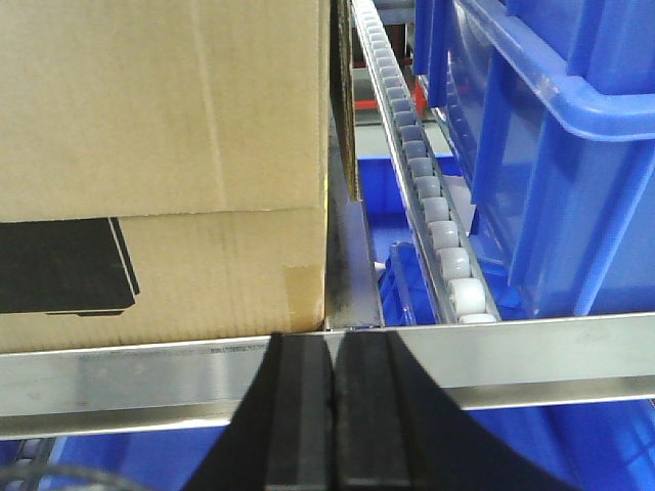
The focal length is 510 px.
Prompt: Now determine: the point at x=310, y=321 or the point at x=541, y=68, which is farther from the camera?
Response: point at x=310, y=321

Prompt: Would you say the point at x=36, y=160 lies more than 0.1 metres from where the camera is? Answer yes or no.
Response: yes

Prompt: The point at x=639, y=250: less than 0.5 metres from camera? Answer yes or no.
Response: yes

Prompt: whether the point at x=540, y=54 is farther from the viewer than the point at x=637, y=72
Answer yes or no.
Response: yes

